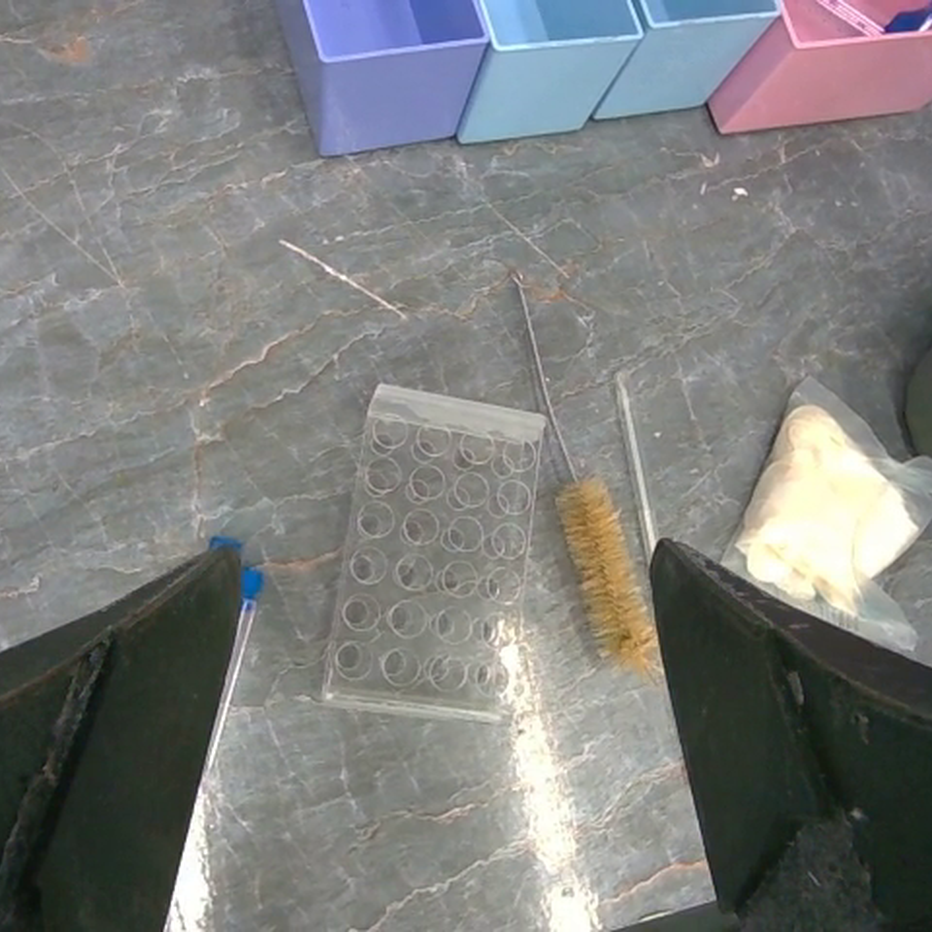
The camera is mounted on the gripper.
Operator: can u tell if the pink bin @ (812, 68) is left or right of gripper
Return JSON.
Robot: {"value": "right"}
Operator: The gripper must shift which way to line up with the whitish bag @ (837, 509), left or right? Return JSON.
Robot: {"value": "right"}
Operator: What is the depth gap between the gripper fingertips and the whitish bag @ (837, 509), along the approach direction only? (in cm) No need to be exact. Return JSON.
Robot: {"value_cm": 14}
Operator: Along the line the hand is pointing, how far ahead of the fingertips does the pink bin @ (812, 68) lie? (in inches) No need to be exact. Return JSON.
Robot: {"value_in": 12}
